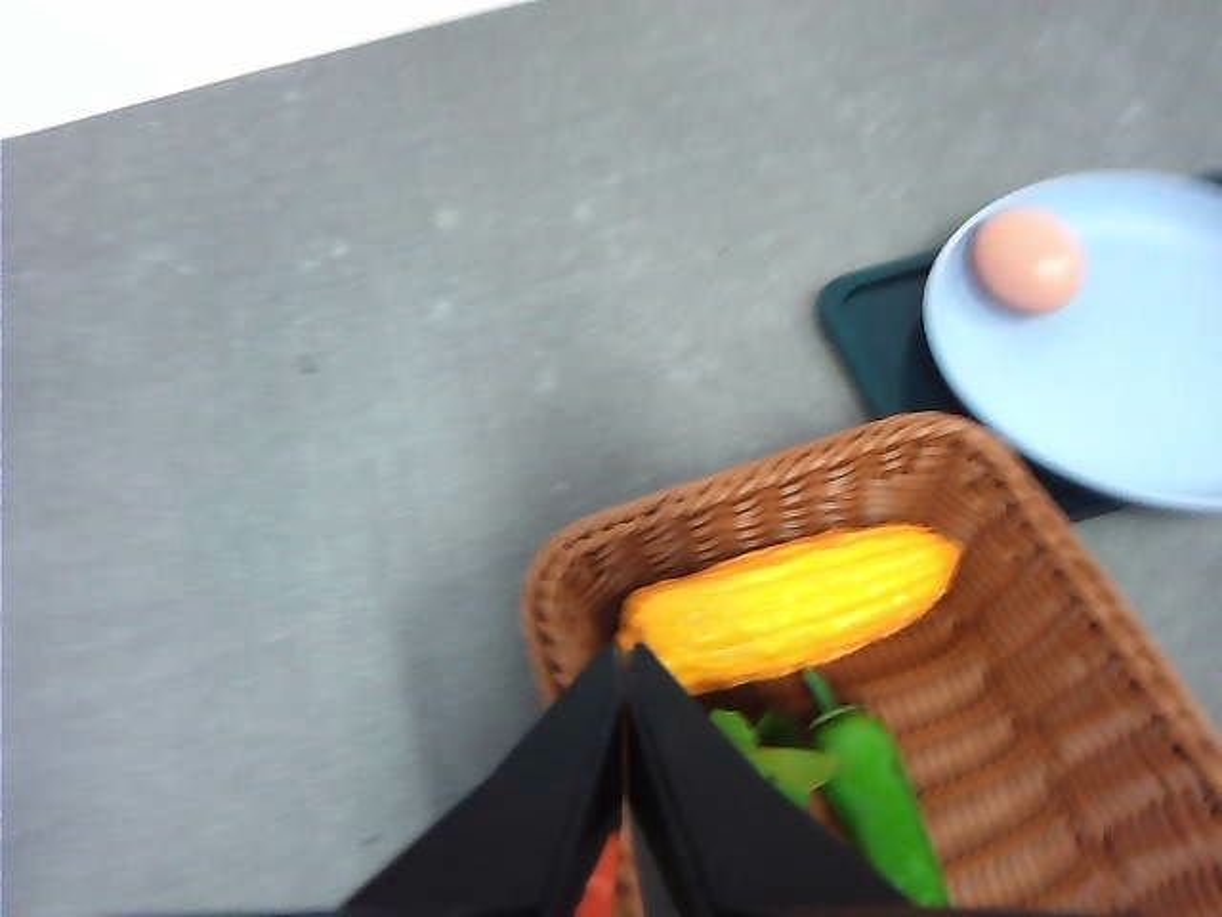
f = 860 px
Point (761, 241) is 0.0 inches above the work surface.
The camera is 14.1 inches above the work surface.
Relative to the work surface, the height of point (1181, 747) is 2.3 inches.
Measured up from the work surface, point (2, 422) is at 0.0 inches.
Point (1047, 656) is 1.5 inches above the work surface.
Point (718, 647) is 2.3 inches above the work surface.
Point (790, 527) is 1.4 inches above the work surface.
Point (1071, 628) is 2.0 inches above the work surface.
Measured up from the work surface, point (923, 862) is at 1.7 inches.
